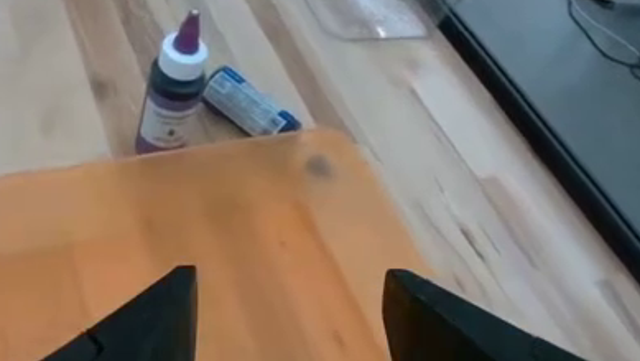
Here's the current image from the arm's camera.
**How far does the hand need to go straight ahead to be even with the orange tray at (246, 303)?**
201 millimetres.

